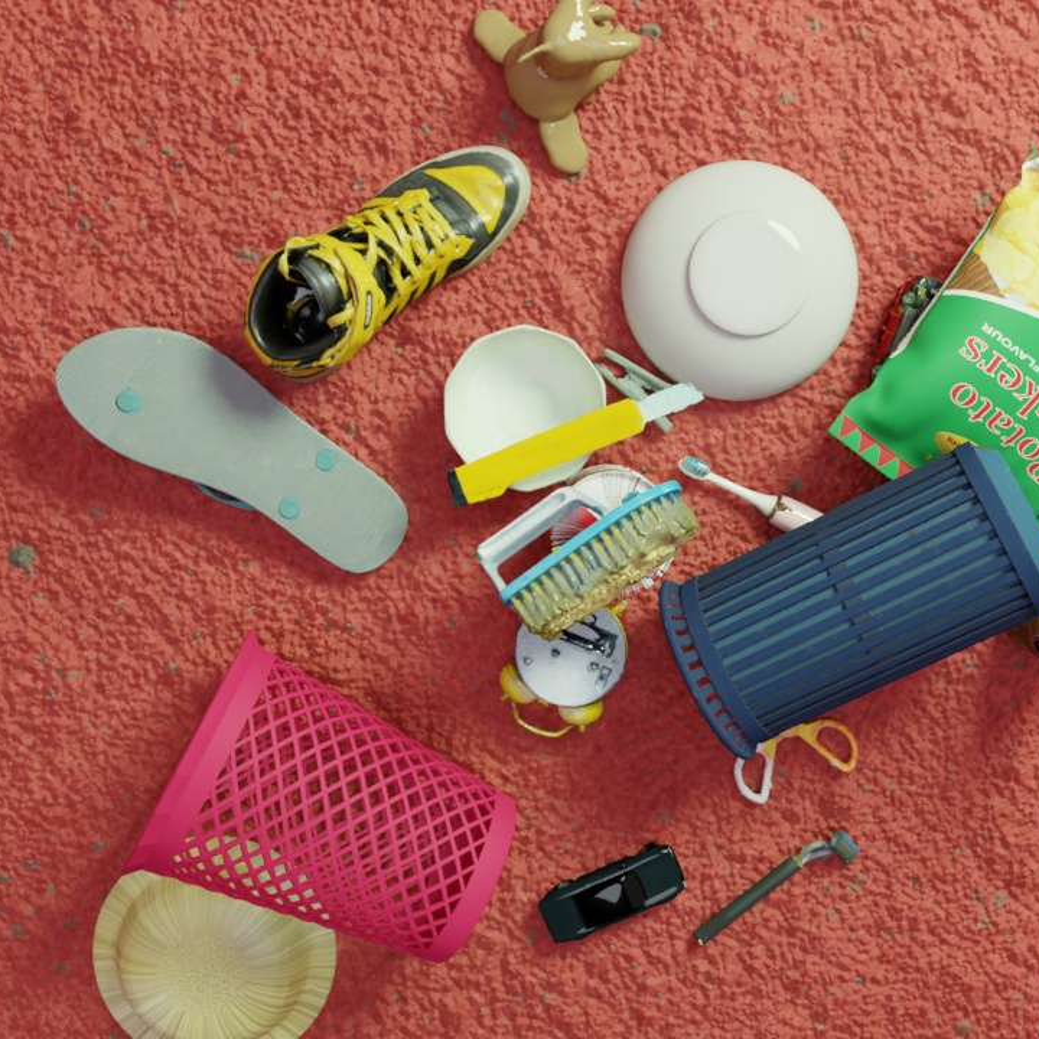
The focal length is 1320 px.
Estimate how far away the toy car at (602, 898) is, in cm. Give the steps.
Edges: (545, 923), (679, 863)
True size parallel to the image plane ~ 11.2 cm
Size in pixels = sqrt((679 - 545)**2 + (923 - 863)**2) = 147 px
Distance = focal length * true size / size in pixels = 1320 * 11.2 / 147 = 100.6 cm
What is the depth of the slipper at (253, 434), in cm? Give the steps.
Edges: (67, 352), (406, 527)
True size parallel to the image plane ~ 28.0 cm
Size in pixels = sqrt((406 - 67)**2 + (527 - 352)**2) = 382 px
Distance = focal length * true size / size in pixels = 1320 * 28.0 / 382 = 96.8 cm
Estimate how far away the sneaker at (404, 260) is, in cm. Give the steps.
Edges: (253, 349), (514, 154)
True size parallel to the image plane ~ 22.7 cm
Size in pixels = sqrt((514 - 253)**2 + (349 - 154)**2) = 326 px
Distance = focal length * true size / size in pixels = 1320 * 22.7 / 326 = 91.9 cm
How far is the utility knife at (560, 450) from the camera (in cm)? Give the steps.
Edges: (452, 492), (699, 390)
True size parallel to the image plane ~ 18.7 cm
Size in pixels = sqrt((699 - 452)**2 + (492 - 390)**2) = 267 px
Distance = focal length * true size / size in pixels = 1320 * 18.7 / 267 = 92.4 cm
